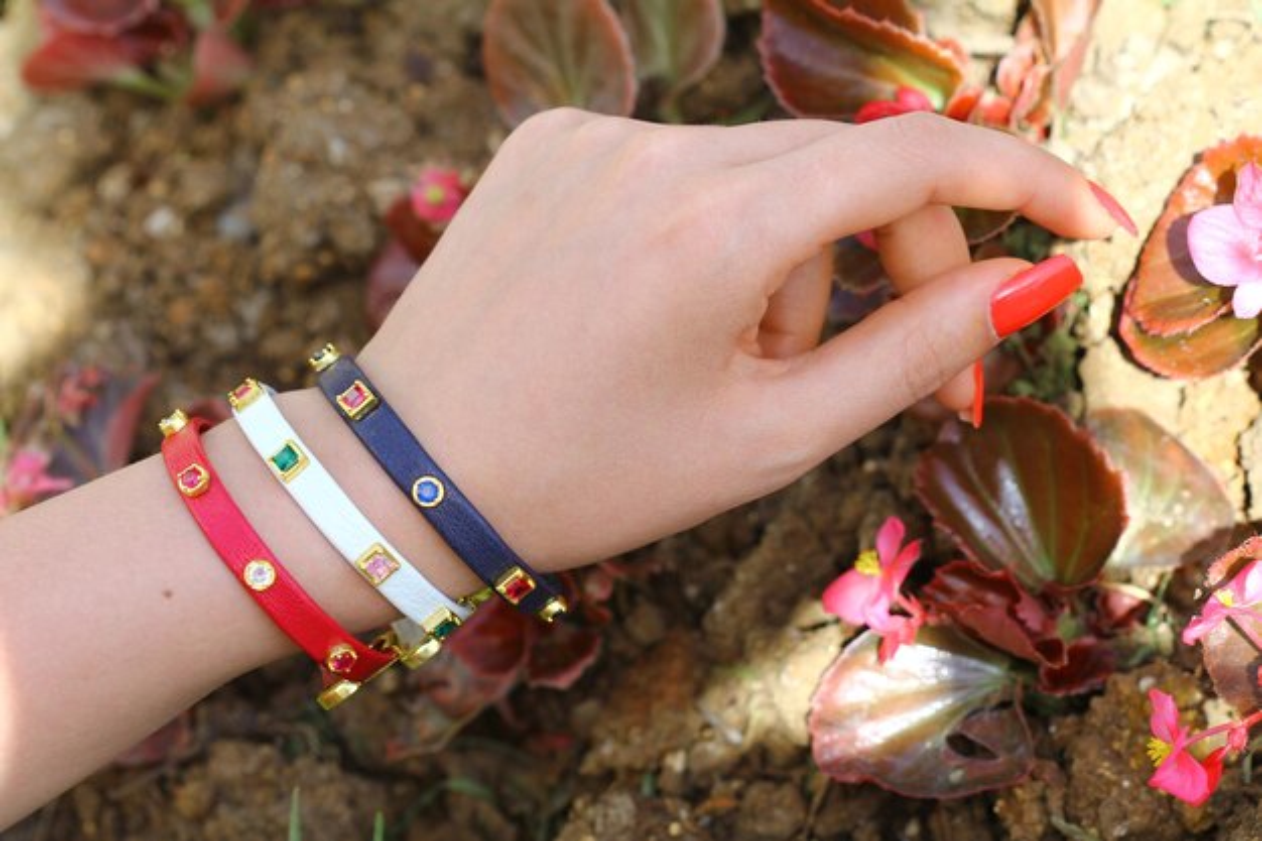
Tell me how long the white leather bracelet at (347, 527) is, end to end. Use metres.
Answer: 0.059 m.
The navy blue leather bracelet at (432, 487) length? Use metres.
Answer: 0.063 m.
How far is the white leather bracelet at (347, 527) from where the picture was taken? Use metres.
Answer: 0.379 m.
